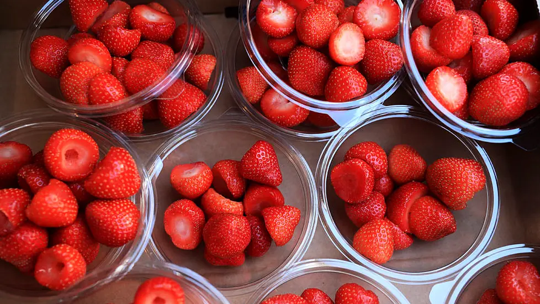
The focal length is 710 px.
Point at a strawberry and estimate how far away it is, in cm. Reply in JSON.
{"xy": [455, 181], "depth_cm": 46.5}
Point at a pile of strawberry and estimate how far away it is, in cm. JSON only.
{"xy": [403, 201], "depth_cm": 47.6}
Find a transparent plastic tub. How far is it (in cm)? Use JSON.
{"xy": [212, 152], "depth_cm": 49.5}
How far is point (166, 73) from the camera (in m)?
0.45
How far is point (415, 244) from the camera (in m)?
0.49
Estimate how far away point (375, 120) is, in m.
0.50
